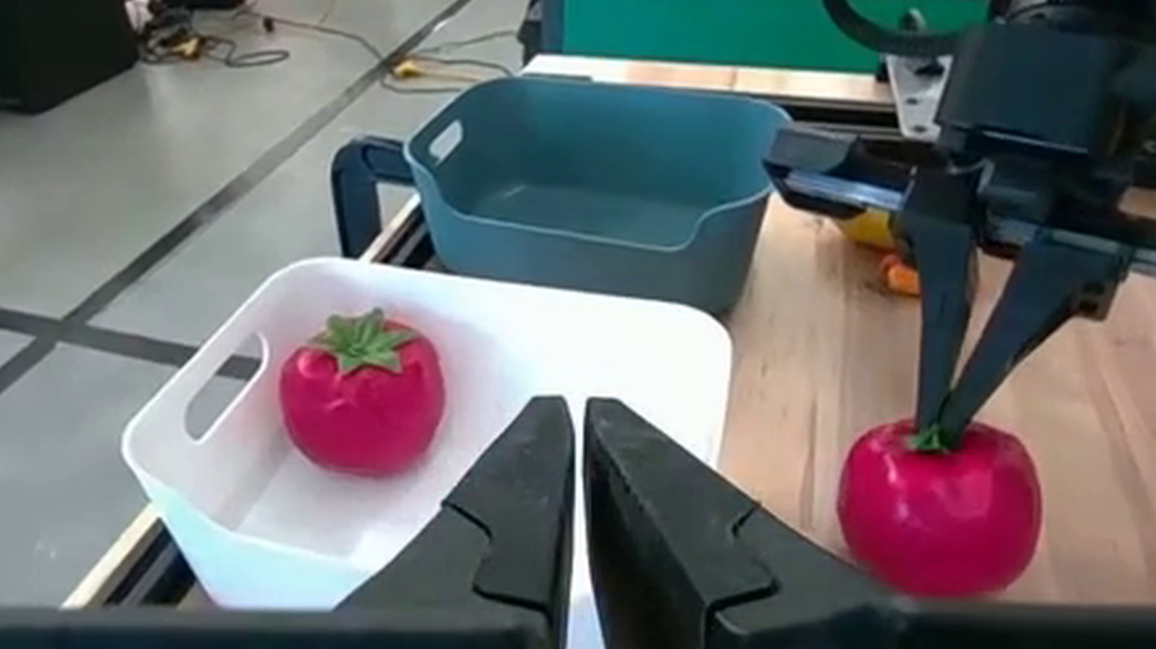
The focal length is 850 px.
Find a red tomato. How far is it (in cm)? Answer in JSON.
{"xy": [939, 505], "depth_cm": 27.9}
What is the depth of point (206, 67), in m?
3.605
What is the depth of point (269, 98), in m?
3.253
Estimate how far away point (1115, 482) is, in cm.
35.3
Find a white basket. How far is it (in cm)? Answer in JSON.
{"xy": [532, 342], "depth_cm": 36.0}
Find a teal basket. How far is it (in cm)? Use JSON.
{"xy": [595, 185], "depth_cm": 56.4}
